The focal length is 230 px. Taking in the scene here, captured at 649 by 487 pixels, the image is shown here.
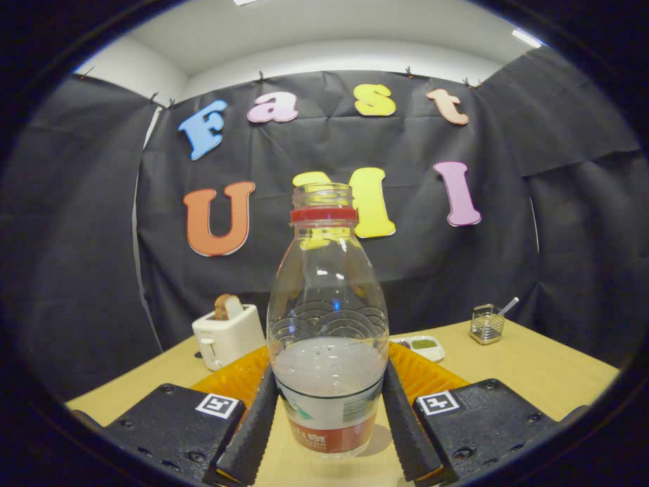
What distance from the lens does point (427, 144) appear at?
796mm

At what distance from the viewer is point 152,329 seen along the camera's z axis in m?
0.739

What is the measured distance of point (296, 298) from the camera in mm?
91

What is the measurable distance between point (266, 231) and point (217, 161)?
43.5cm

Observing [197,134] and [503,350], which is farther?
[197,134]

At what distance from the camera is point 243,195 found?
32.00 inches

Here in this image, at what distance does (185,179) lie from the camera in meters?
0.827

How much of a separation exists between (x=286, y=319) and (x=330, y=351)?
0.080ft

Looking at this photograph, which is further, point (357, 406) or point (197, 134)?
point (197, 134)

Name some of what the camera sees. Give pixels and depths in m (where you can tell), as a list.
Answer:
- small white dish (422,346): 0.506 m
- clear plastic bottle (326,330)
- wooden table (539,375)
- wire basket (486,324)
- orange ribbed coaster (425,375): 0.085 m
- white toaster (226,336): 0.456 m

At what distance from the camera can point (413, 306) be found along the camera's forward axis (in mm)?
742

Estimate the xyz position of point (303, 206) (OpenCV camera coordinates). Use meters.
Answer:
(-0.010, -0.019, 0.101)

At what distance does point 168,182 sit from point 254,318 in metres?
0.790

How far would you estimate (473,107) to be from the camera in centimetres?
78.2

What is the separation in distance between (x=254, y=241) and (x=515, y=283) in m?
1.105

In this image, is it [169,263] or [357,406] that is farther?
[169,263]

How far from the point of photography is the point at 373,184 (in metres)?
0.801

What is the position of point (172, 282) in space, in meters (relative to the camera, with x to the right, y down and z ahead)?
(-0.632, 0.182, 0.772)
